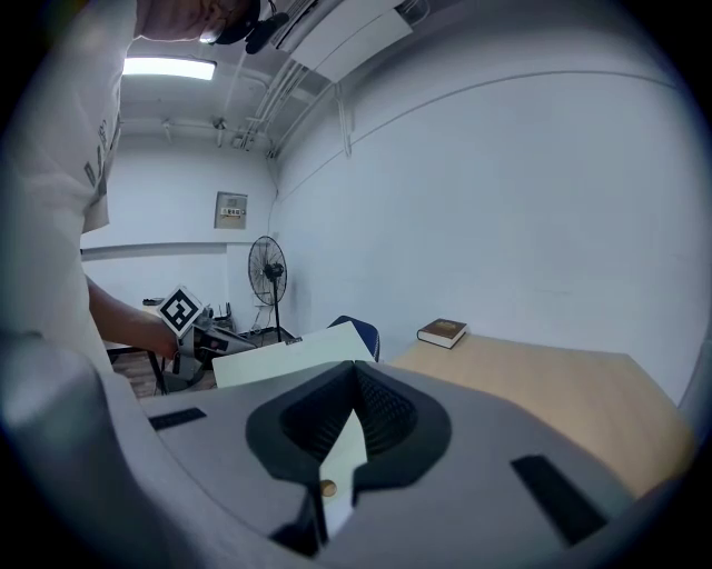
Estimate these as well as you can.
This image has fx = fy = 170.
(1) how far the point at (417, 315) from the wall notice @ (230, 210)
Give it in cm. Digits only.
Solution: 274.0
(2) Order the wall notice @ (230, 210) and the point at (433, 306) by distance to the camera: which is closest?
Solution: point at (433, 306)
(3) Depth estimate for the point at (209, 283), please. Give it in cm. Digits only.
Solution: 193.3
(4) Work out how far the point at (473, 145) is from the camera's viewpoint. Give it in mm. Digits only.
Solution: 613
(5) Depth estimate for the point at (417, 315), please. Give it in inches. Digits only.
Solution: 36.5
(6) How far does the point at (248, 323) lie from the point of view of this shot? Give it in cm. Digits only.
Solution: 231.5
